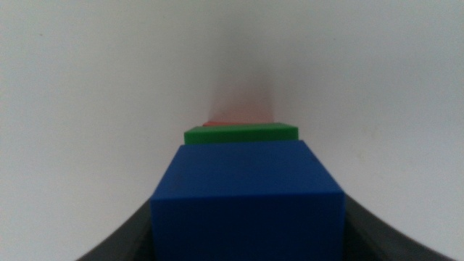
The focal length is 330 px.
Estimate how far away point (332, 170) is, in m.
0.24
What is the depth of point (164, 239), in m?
0.10
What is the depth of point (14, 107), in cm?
24.5
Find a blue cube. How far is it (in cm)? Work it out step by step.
Position in the image: (247, 200)
Edges: (150, 200), (344, 200)
Size in pixels = 344 − 150 = 194 px
Actual size ≈ 5.7 cm
Depth = focal length × actual size ÷ size in pixels = 330 × 5.7 ÷ 194 = 9.7 cm
